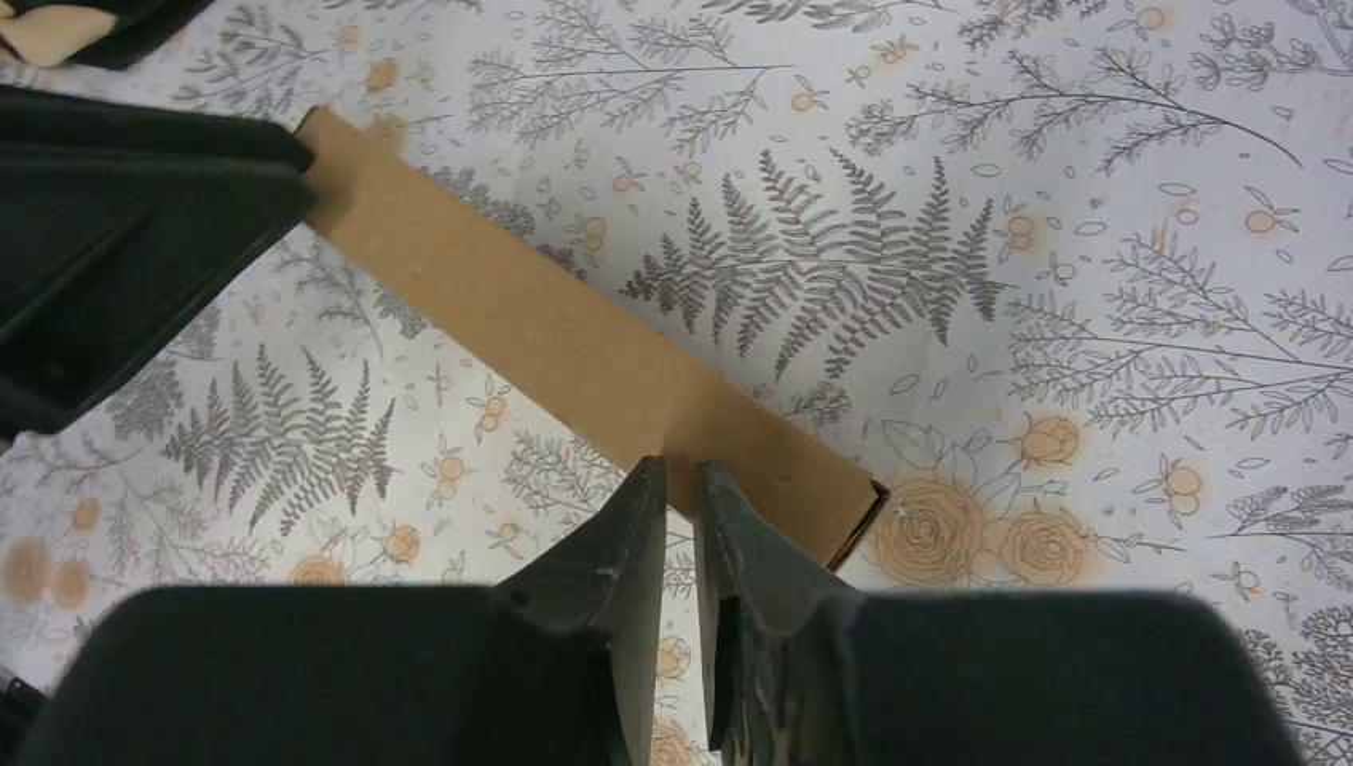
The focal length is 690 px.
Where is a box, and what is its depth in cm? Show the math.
Pixel: (613, 379)
Opposite edges: (534, 400), (604, 296)
Size in pixels = sqrt((604 - 534)**2 + (400 - 296)**2) = 125 px
Actual size ~ 3.0 cm
Depth = focal length * actual size / size in pixels = 690 * 3.0 / 125 = 16.6 cm
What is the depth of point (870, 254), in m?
0.283
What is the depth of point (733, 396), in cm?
15.5
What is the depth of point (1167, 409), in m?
0.245
